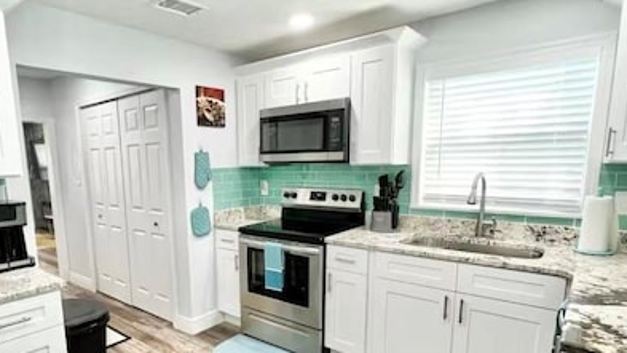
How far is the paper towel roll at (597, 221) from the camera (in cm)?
196.9
